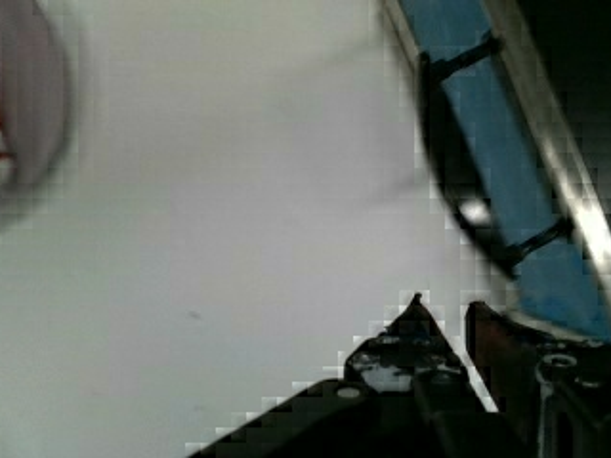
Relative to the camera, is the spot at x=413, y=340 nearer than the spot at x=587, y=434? no
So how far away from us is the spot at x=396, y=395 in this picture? 11.1 centimetres
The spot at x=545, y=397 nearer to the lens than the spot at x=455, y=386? no
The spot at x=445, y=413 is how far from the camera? 9.0 centimetres
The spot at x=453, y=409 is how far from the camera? 9.4 centimetres
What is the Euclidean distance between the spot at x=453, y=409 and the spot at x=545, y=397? 5.0 centimetres
